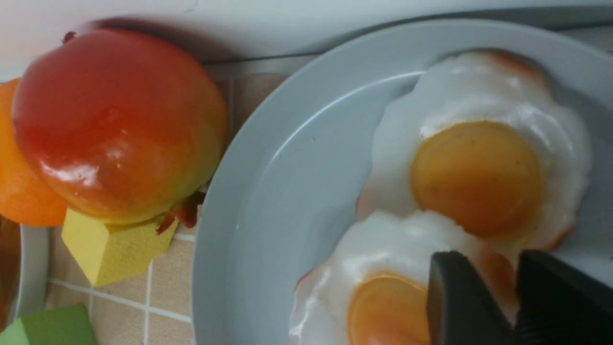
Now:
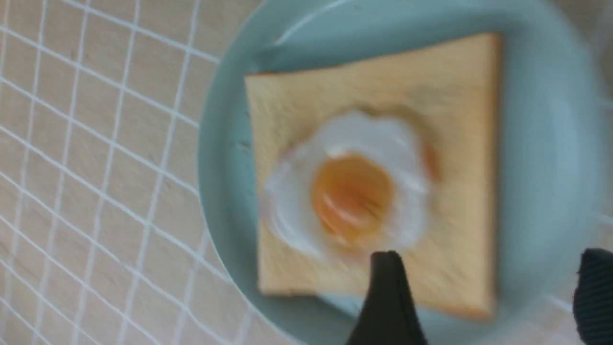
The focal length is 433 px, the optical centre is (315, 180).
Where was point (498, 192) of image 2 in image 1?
out of view
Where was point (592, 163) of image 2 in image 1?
out of view
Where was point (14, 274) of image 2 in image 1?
out of view
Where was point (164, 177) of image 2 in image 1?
out of view
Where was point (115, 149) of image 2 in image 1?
out of view
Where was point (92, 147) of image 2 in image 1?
out of view
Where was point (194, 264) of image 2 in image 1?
out of view
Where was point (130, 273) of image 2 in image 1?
out of view
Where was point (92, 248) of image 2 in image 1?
out of view
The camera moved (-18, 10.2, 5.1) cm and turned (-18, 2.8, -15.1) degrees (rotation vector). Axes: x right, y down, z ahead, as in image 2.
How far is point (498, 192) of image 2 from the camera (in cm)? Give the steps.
Match in image 1: out of view, so can't triangulate
Estimated depth ≈ 19.0 cm
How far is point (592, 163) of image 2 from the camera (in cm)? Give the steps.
Match in image 1: out of view, so can't triangulate
Estimated depth ≈ 17.2 cm
